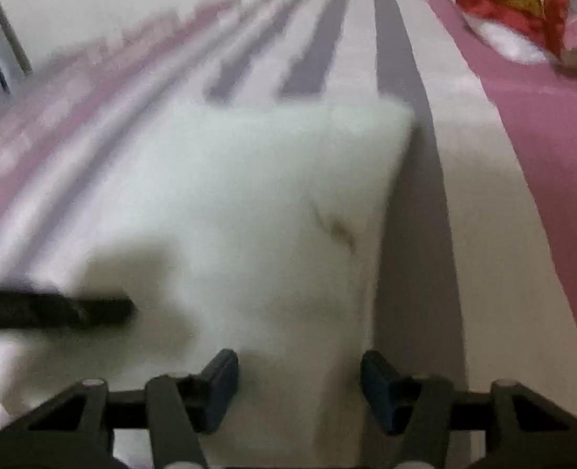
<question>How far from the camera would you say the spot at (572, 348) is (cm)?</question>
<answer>Roughly 15.1 centimetres.</answer>
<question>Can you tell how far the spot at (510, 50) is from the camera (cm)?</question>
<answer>It's 42.4 centimetres away.</answer>
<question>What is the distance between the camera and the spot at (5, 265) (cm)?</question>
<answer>Close to 28.0 centimetres.</answer>
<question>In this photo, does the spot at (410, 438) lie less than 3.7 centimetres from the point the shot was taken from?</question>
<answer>No</answer>
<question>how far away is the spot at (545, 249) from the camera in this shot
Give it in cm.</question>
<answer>Estimated at 20.0 centimetres.</answer>
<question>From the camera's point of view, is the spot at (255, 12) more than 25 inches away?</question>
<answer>Yes</answer>
